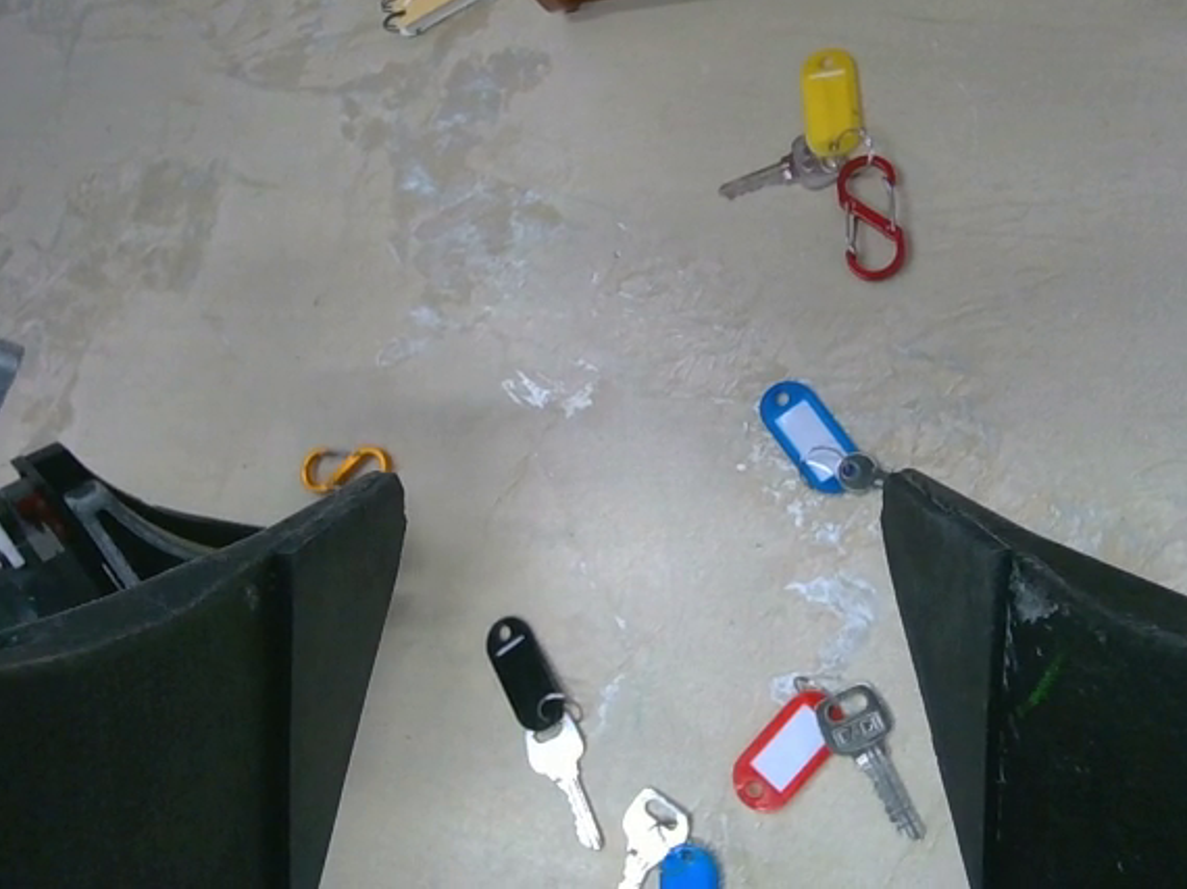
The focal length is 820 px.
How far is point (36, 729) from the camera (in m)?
0.061
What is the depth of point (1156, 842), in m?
0.072
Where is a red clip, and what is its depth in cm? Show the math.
Pixel: (856, 213)
Opposite edges: (847, 221), (897, 214)
Span in pixels = √((897 - 847)² + (221 - 214)²) = 50 px
Physical span ≈ 1.9 cm
Distance = focal length · physical span / span in pixels = 820 · 1.9 / 50 = 31.2 cm
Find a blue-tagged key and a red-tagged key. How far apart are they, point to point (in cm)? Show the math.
Blue-tagged key: at (796, 419), depth ≈ 31.4 cm
Red-tagged key: at (788, 752), depth ≈ 29.2 cm
Difference across the image ≈ 11.9 cm
Depth difference = 31.4 - 29.2 = 2.2 cm
Total distance = √(difference across the image² + depth difference²) = √(11.9² + 2.2²) = 12.1 cm
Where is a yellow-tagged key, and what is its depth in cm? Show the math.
Pixel: (834, 119)
Opposite edges: (805, 104), (859, 101)
Span in pixels = √((859 - 805)² + (104 - 101)²) = 54 px
Physical span ≈ 2.2 cm
Distance = focal length · physical span / span in pixels = 820 · 2.2 / 54 = 33.4 cm
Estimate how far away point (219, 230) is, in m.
0.460
